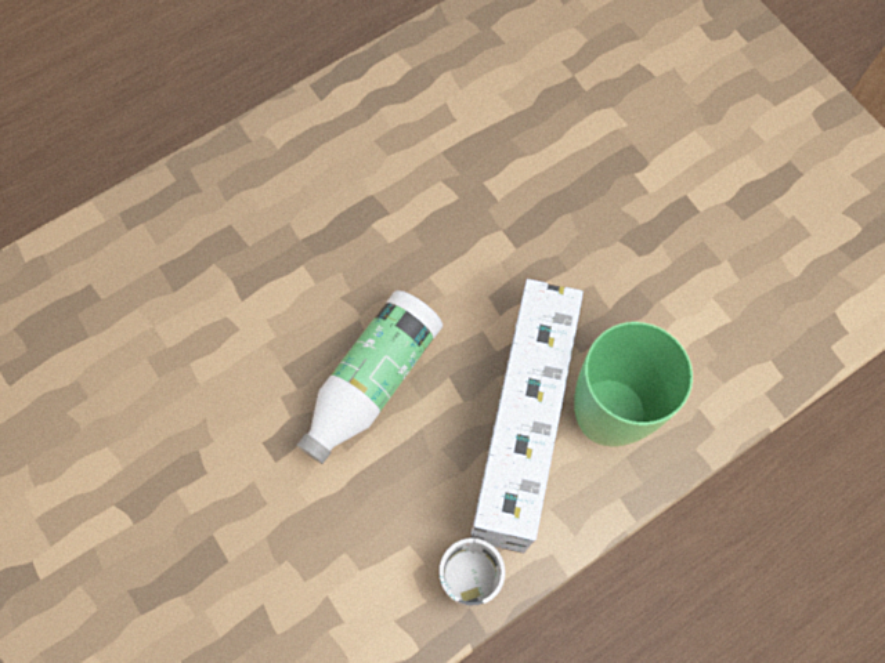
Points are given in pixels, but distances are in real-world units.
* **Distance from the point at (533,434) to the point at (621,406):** 15 cm
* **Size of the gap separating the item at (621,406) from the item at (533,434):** 1 cm
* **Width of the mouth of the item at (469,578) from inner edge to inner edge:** 5 cm
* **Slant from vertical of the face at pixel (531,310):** 90°
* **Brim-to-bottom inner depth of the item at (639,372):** 13 cm
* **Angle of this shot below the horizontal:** 71°
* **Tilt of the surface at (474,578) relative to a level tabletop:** 0°
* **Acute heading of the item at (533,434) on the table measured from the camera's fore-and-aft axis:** 11°
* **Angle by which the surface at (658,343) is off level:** 89°
